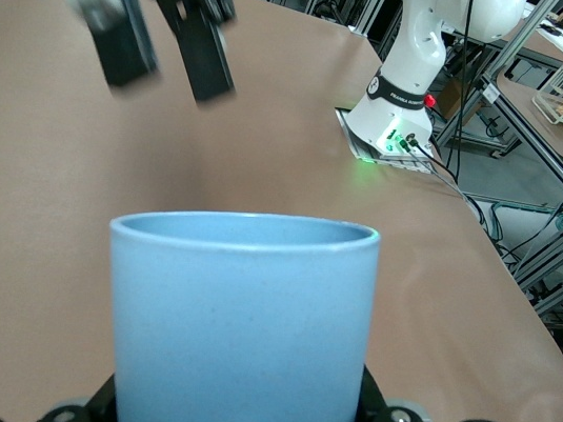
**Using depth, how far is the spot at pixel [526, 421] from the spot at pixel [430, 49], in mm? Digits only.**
645

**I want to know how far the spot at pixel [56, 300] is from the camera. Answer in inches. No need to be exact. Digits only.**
18

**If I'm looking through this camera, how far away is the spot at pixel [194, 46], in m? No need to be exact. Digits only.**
0.33

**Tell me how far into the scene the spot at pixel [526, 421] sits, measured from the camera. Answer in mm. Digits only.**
571

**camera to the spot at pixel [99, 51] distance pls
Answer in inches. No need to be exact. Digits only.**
10

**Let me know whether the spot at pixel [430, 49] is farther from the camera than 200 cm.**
No

